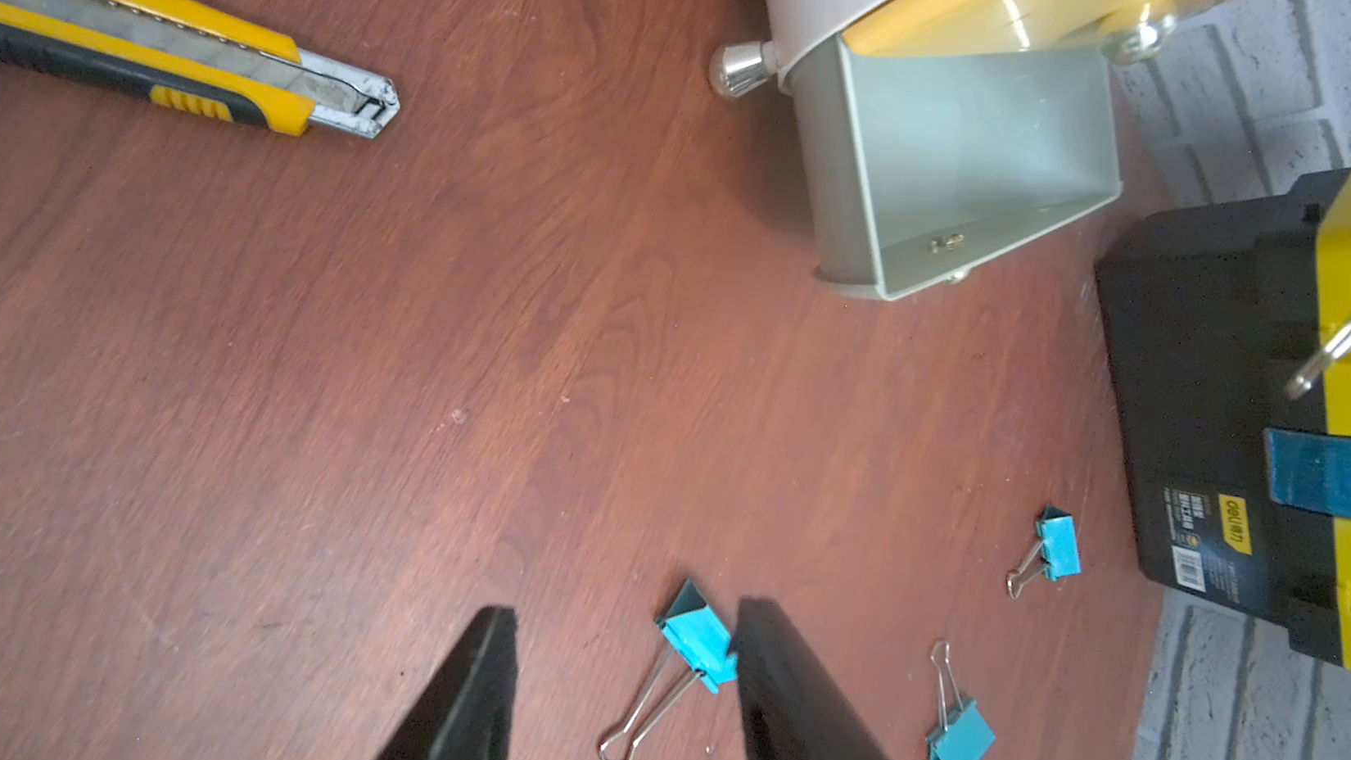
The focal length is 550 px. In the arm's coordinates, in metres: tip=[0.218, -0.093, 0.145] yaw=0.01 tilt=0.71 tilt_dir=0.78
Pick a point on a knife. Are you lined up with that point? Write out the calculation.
Knife: at (113, 24)
Going straight down, the gripper lands at: (446, 447)
Offset right in the image ≈ -0.092 m
Offset up in the image ≈ 0.122 m
Image right, in the arm's axes = (cos(yaw), sin(yaw)) = (cos(0.01), sin(0.01)) = (1.000, 0.010)
Image up, in the arm's axes = (-sin(yaw), cos(yaw)) = (-0.010, 1.000)
Move = offset right · image right + offset up · image up = -0.092 · (1.000, 0.010) + 0.122 · (-0.010, 1.000) = (-0.093, 0.121) m
Goal = tip + move = (0.218, -0.093) + (-0.093, 0.121) = (0.125, 0.028) m
Length of the move = √((-0.093)² + 0.121²) = 0.153 m
Lined up (within 0.02 m)? 0.153 ≥ 0.02, so no
